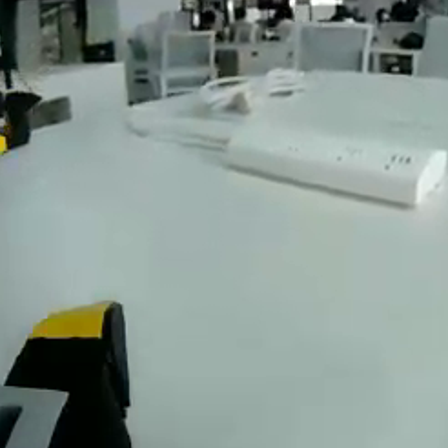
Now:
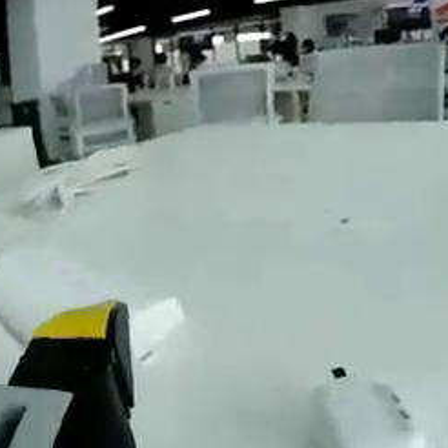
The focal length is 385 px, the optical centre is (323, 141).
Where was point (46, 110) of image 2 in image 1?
[123, 52]
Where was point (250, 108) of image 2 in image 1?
[344, 65]
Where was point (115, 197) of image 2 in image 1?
[296, 106]
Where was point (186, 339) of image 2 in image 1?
out of view
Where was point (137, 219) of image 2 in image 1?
[337, 119]
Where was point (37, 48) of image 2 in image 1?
out of view
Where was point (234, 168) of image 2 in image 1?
[390, 96]
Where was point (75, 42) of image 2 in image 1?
out of view
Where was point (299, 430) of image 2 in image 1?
out of view
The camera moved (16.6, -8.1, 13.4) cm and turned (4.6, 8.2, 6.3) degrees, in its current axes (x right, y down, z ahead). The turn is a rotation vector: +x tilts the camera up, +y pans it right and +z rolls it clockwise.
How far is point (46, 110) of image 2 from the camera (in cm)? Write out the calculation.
In image 1: (123, 52)
Lens distortion: too large to triangulate
Depth ≈ 358.1 cm
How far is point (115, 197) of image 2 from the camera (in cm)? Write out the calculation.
In image 1: (296, 106)
Lens distortion: too large to triangulate
Depth ≈ 50.9 cm
